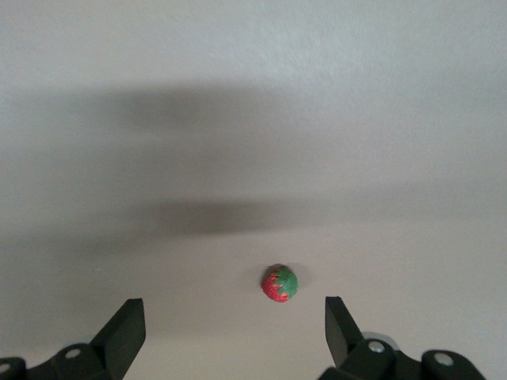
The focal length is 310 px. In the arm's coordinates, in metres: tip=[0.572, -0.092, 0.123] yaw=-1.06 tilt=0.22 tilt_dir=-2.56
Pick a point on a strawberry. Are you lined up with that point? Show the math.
Strawberry: at (280, 283)
Spot straight below the gripper: (240, 209)
Gap right in the picture ≈ 0.038 m
Gap up in the picture ≈ -0.072 m
Picture right, in the arm's axes = (cos(yaw), sin(yaw)) = (cos(-1.06), sin(-1.06)) = (0.489, -0.872)
Picture up, in the arm's axes = (-sin(yaw), cos(yaw)) = (0.872, 0.489)
Move = gap right × picture right + gap up × picture up = 0.038 × (0.489, -0.872) + (-0.072) × (0.872, 0.489) = (-0.044, -0.068) m
Goal = tip + move = (0.572, -0.092) + (-0.044, -0.068) = (0.528, -0.160) m
Length of the move = √((-0.044)² + (-0.068)²) = 0.081 m
Lined up (within 0.02 m)? 0.081 ≥ 0.02, so no
